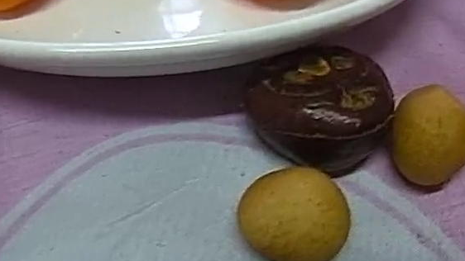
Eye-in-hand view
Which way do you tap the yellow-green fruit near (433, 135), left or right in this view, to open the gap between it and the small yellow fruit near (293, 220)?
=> right
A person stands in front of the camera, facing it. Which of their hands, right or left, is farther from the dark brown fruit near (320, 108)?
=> right
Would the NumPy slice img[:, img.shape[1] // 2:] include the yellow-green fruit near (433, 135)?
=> yes
